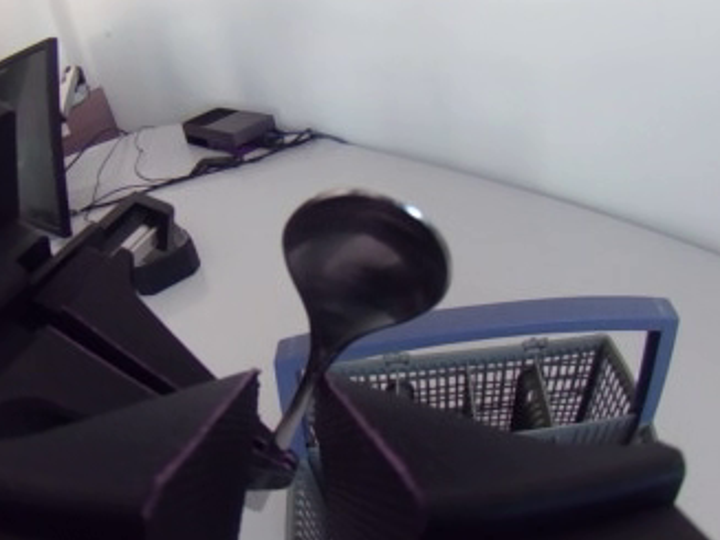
Query: how far away is the blue handle located at column 492, row 327 from the camera in this shot
(in cm) Leave out the unit.
Result: 21.9
Query: The point at column 190, row 201 or the point at column 672, row 197, farther from camera?
Result: point at column 190, row 201
Query: Tell me the distance from the camera to the point at column 531, row 331. (in cm) Leave out the unit.
Result: 21.9
